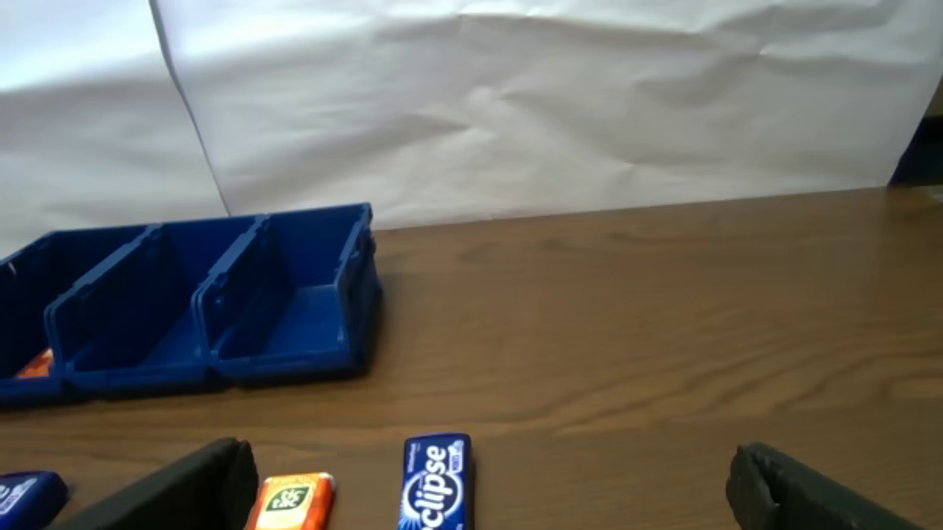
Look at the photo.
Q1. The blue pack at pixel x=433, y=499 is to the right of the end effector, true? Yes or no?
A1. No.

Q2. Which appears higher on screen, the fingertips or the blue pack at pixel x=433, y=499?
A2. The fingertips.

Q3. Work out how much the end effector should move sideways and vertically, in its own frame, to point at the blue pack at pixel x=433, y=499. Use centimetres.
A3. 3.4 left / 14.4 down

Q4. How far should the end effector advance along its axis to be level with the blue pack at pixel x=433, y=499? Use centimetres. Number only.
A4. 10.3

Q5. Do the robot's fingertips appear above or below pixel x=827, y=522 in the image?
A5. Above.

